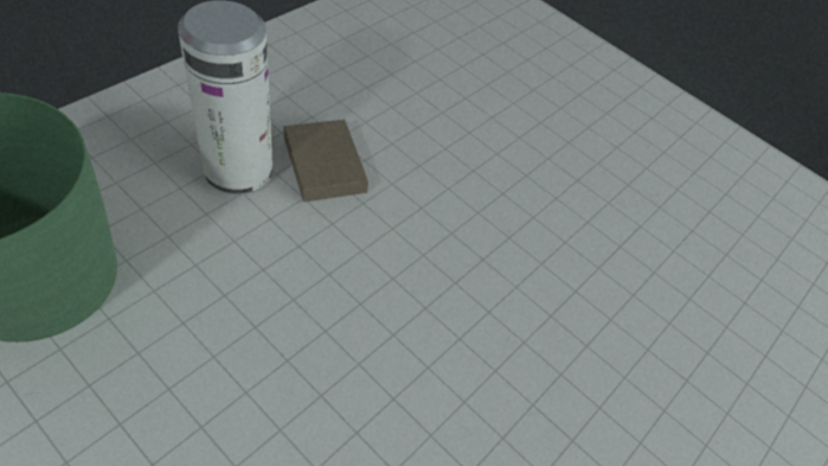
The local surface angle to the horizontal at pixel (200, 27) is 0°.
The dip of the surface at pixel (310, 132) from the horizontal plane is 0°.
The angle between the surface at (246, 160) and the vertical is 0°.
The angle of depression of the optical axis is 51°.
